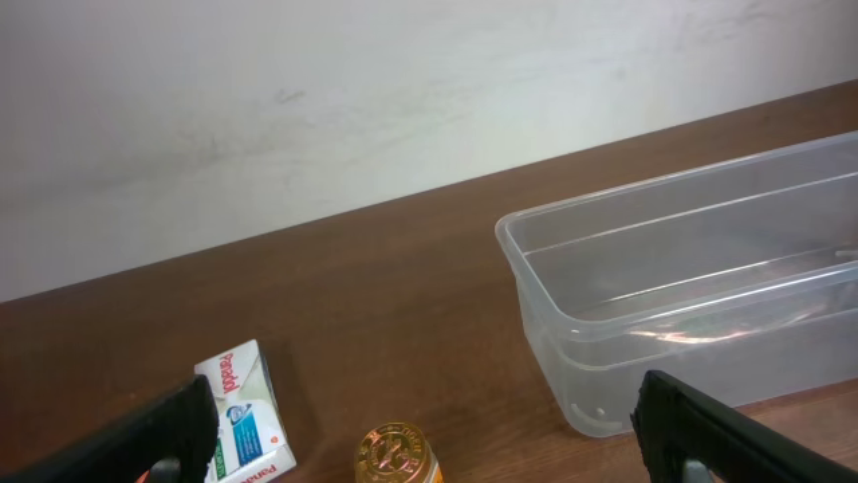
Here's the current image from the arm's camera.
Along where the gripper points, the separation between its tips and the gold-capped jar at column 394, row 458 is 78 mm.
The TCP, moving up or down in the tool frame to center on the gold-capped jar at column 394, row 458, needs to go 121 mm down.
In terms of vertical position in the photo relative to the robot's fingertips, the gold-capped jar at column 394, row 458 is further down.
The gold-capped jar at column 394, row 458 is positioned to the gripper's left.
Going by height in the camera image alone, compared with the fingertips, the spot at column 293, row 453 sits lower.
